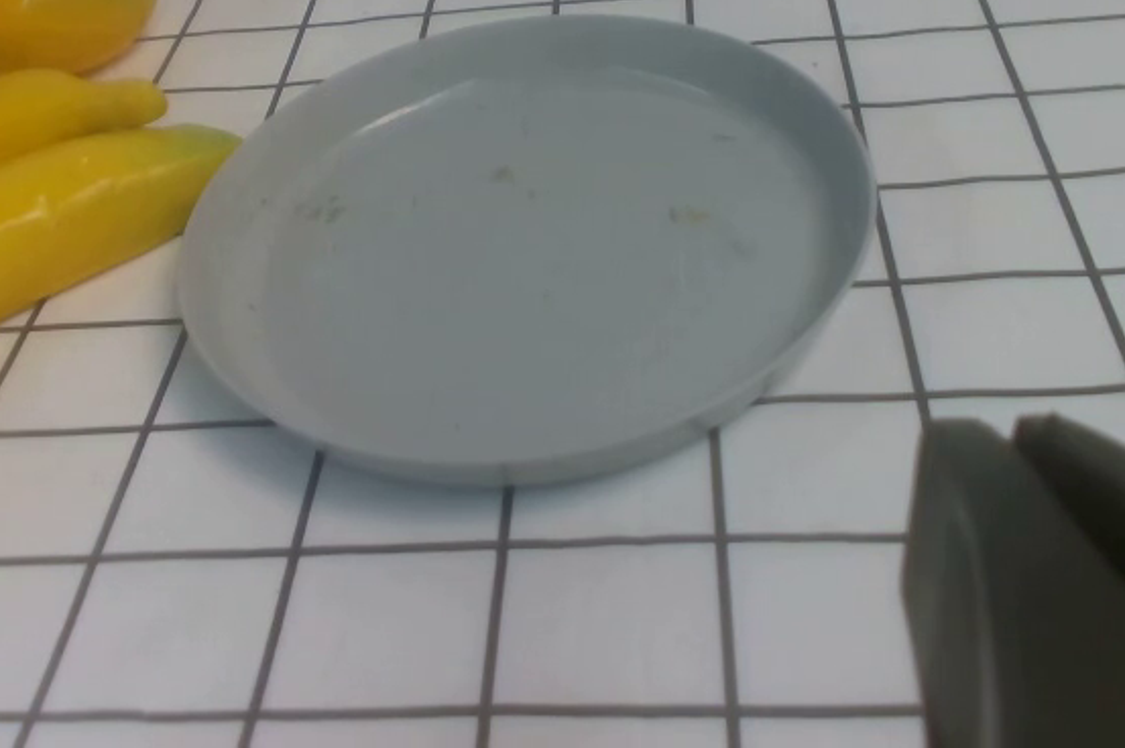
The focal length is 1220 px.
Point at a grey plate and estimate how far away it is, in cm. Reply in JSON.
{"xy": [525, 230], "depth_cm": 34.6}
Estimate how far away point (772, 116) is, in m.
0.360
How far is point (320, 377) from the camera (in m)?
0.313
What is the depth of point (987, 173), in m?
0.344
